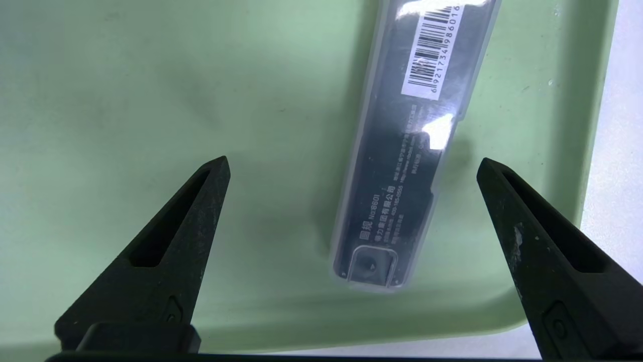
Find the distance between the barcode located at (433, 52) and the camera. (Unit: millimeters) Approx. 104 millimeters
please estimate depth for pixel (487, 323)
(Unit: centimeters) Approx. 15.7 centimeters
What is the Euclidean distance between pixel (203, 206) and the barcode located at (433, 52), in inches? Approx. 3.4 inches
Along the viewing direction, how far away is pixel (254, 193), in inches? Approx. 5.6 inches
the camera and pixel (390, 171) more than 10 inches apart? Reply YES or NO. NO
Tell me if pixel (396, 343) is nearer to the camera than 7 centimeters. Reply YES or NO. NO
